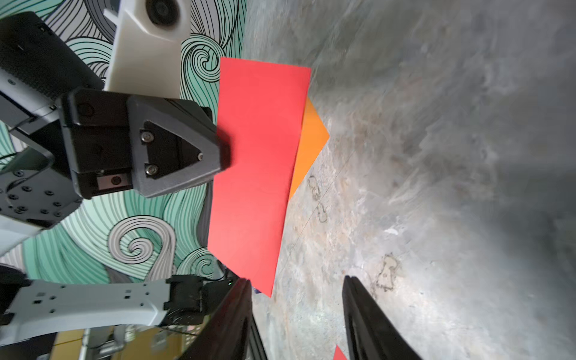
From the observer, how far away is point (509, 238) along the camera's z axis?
3.80 inches

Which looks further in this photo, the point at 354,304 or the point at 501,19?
the point at 501,19

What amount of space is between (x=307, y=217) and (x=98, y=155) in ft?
0.617

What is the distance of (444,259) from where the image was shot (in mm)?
119

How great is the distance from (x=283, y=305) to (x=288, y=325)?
23mm

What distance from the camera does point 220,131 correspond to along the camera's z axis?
12.0 cm

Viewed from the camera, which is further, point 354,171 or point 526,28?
point 354,171

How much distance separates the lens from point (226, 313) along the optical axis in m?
0.071

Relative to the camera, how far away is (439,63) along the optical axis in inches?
4.97

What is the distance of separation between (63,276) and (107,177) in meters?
0.716

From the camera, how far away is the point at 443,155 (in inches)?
4.79

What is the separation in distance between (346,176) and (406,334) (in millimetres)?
115

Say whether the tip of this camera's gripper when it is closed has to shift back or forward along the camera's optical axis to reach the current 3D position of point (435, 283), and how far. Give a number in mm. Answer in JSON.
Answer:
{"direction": "forward", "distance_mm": 27}

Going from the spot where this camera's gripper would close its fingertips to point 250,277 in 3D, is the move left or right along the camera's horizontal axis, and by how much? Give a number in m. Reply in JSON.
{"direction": "left", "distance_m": 0.027}

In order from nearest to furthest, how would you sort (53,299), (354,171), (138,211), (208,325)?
(208,325) < (354,171) < (53,299) < (138,211)

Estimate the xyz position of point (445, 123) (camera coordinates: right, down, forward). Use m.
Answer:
(0.091, -0.030, 0.121)

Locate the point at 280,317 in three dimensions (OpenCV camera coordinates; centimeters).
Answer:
(-1.8, 18.2, 28.2)

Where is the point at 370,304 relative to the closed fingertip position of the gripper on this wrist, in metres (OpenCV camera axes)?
(0.028, -0.007, -0.020)

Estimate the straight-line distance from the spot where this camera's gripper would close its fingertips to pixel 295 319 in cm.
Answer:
19.2

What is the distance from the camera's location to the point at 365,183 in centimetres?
16.9

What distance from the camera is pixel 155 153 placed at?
14.2cm

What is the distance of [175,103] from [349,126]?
0.464ft

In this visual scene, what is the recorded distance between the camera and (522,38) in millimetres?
95

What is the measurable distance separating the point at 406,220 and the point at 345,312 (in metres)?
0.077

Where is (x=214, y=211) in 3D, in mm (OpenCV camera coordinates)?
(-52, 21, 135)

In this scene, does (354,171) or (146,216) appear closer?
(354,171)

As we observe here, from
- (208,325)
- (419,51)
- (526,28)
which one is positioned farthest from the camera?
(419,51)
